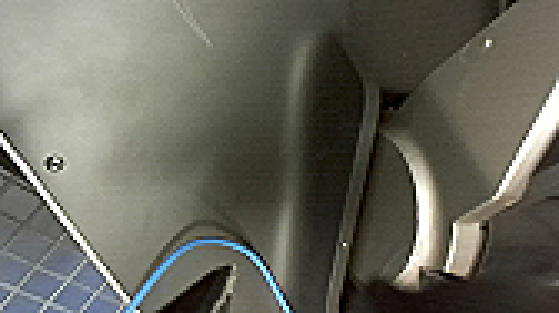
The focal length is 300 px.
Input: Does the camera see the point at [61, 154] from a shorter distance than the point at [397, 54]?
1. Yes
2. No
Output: 1. Yes
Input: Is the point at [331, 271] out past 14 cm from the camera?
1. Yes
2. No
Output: 1. Yes
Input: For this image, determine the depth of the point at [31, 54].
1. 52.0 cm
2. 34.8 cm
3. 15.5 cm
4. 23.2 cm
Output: 3. 15.5 cm
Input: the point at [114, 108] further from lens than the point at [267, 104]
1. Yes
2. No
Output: 2. No
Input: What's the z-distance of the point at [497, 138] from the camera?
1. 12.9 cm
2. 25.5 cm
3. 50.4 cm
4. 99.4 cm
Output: 1. 12.9 cm
